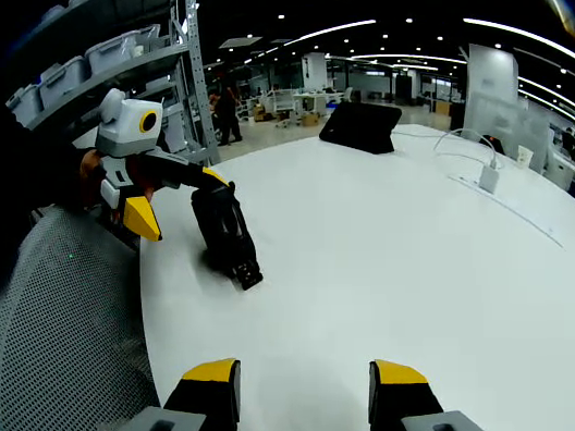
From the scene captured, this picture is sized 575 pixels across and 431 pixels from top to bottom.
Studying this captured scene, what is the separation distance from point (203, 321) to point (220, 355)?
0.041 meters

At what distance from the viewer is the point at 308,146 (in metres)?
0.566

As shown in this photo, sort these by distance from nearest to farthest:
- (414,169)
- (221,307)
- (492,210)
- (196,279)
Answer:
(221,307), (196,279), (492,210), (414,169)

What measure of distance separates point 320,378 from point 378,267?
0.125 metres

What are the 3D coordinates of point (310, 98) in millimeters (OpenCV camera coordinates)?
(395, -2209, 3925)

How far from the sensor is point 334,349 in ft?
0.499

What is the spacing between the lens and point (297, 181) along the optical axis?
39.7cm

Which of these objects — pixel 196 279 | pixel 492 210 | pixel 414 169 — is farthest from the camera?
pixel 414 169

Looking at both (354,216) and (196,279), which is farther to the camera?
(354,216)

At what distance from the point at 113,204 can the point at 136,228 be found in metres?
0.038

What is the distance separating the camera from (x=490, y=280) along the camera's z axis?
0.172m

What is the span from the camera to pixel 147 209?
186 mm

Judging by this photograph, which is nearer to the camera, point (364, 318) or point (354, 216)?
point (364, 318)

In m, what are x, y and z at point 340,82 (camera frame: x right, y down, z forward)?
(1.233, -3.402, 5.015)

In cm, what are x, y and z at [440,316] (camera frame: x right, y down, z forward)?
(13.4, 8.5, 15.6)

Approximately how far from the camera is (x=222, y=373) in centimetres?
7.8

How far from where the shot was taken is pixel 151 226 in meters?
0.179

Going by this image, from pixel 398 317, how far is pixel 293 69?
6.209 metres

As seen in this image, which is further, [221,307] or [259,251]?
[259,251]

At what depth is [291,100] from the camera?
401.6 centimetres

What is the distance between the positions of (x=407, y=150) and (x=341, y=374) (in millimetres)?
533

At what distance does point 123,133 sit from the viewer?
0.629 feet

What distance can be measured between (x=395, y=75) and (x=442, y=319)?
6.297 metres
